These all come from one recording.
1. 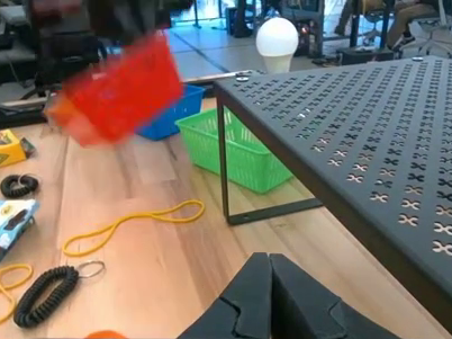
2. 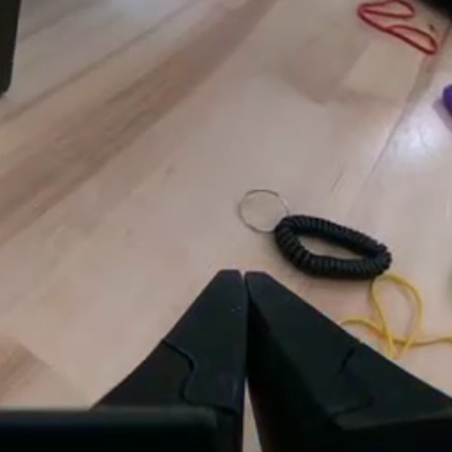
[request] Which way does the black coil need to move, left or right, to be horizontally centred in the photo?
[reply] left
